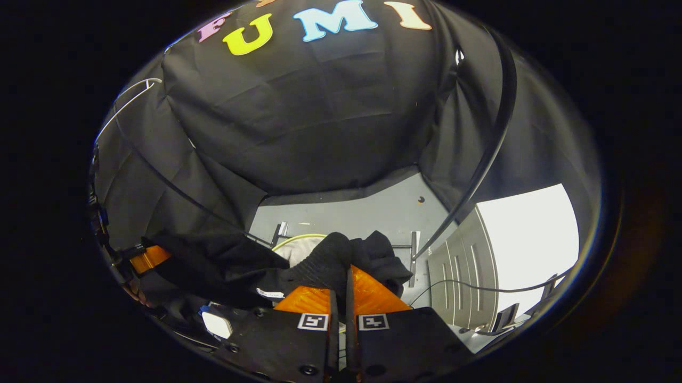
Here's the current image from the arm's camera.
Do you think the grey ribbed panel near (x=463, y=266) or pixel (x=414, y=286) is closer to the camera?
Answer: The grey ribbed panel near (x=463, y=266)
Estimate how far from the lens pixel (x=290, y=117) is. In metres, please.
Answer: 0.714 metres
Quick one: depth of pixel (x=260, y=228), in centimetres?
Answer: 107.3 centimetres
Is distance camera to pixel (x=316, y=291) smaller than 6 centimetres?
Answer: No
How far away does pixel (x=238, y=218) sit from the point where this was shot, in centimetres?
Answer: 110.6 centimetres
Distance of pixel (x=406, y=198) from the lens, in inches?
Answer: 38.7 inches
